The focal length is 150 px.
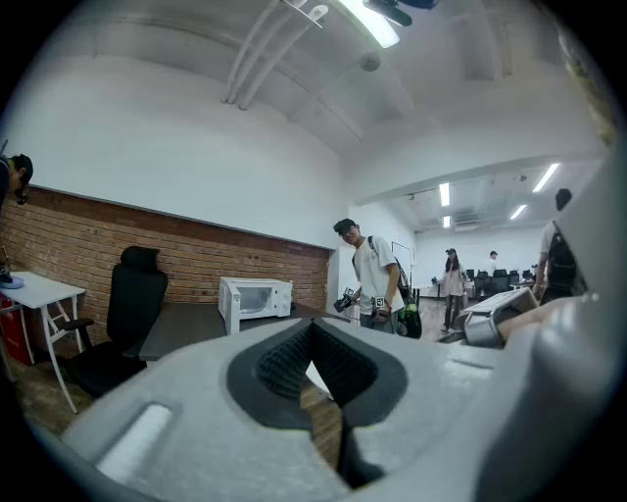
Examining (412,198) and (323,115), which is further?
(412,198)

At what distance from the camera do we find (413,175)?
1.400m

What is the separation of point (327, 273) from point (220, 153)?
1.909 m

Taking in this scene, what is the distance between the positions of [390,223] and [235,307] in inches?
155.46

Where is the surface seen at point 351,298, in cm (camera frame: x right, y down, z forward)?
(34.6, 44.2, 124.7)

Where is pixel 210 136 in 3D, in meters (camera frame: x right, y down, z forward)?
(-0.950, -1.046, 1.019)

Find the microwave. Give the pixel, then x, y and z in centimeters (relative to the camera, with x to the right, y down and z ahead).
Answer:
(253, 297), at (-48.6, 40.6, 114.3)

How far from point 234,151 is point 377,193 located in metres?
1.710

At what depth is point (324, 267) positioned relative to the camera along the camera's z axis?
2.064m

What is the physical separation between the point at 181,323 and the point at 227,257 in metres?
0.700

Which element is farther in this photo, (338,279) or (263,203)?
(338,279)

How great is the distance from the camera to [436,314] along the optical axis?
264.3cm

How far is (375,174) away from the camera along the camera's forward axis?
178.8 centimetres

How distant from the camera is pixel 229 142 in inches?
45.30

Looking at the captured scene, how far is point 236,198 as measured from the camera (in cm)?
120.5

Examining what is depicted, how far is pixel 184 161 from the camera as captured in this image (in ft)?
2.933

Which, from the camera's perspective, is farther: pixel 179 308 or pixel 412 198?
pixel 412 198

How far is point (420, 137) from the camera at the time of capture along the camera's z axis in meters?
1.302
